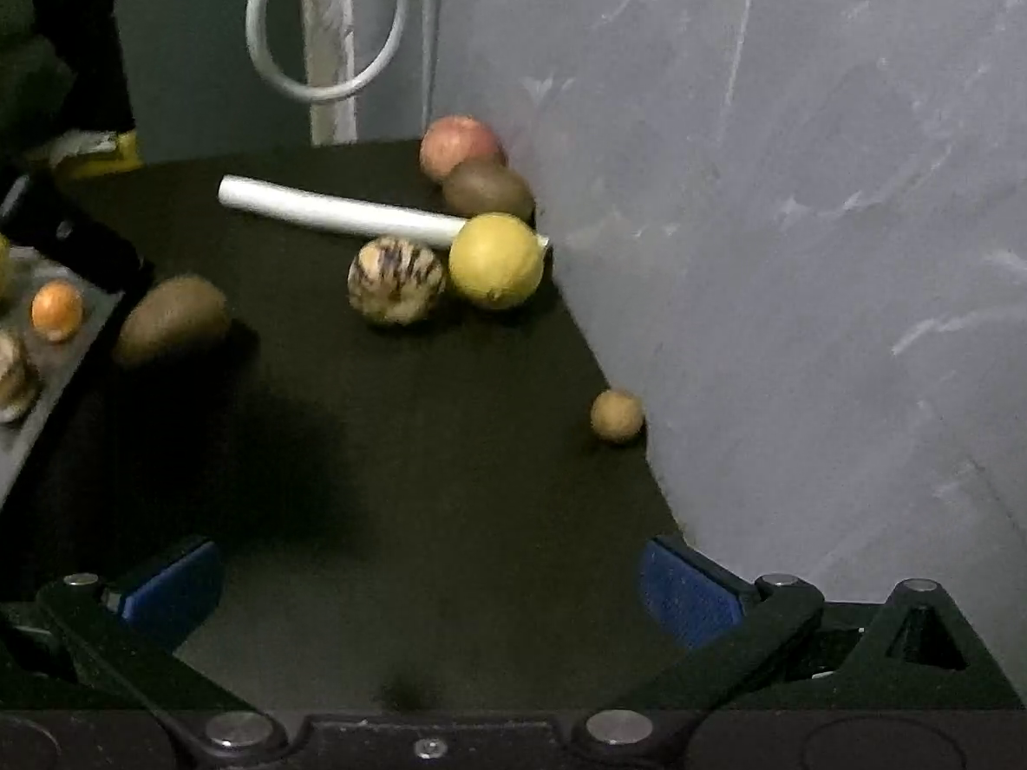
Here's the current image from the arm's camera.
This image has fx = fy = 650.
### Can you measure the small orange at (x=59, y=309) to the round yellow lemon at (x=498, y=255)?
approx. 26.4cm

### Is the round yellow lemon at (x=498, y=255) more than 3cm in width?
yes

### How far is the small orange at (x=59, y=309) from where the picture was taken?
approx. 34.8cm

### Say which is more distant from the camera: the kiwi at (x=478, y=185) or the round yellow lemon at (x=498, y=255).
the kiwi

